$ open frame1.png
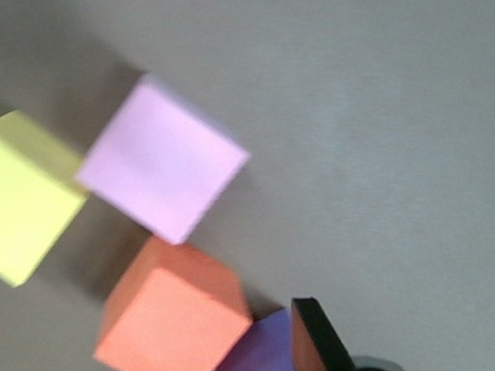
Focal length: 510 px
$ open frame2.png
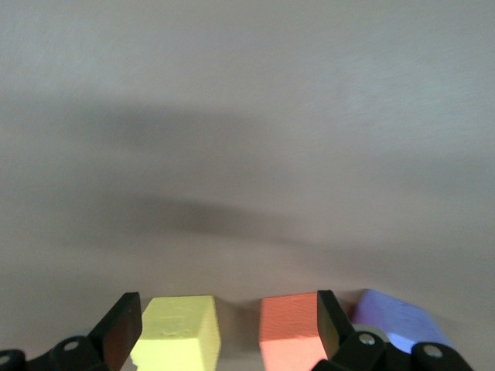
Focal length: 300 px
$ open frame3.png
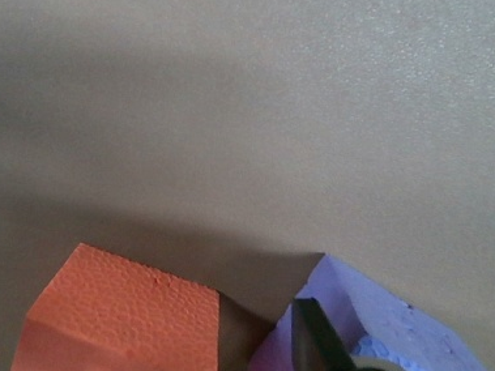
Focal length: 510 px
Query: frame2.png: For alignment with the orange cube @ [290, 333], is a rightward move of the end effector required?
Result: Yep
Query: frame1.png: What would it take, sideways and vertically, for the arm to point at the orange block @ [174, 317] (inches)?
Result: 0.4 inches to the right, 2.1 inches down
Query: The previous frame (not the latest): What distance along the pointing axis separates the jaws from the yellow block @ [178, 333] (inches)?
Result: 3.2 inches
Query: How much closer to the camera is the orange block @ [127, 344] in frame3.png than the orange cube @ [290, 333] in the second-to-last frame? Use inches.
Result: 3.9 inches
